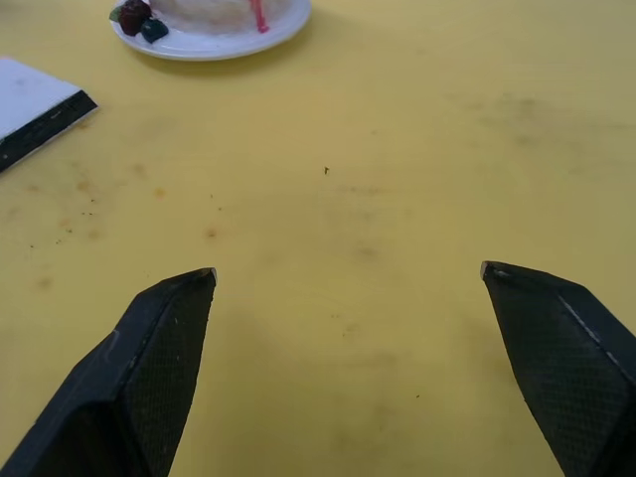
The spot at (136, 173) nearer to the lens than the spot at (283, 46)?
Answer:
Yes
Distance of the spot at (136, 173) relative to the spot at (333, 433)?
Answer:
0.135 meters
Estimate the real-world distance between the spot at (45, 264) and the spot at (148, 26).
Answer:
0.149 meters
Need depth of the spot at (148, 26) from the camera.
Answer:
0.218 meters
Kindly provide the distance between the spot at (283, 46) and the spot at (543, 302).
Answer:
0.220 meters
